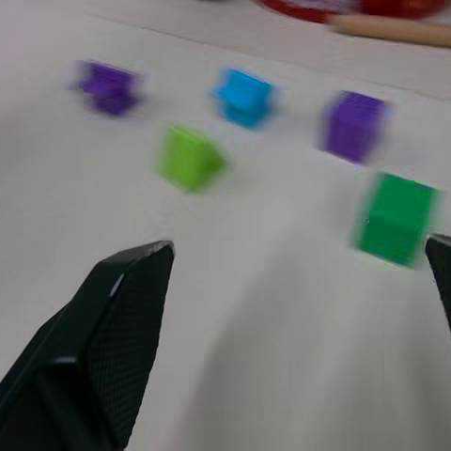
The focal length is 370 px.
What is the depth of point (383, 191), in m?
0.174
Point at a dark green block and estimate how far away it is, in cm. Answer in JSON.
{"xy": [396, 217], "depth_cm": 16.4}
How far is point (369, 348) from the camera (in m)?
0.146
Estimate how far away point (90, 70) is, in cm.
25.4
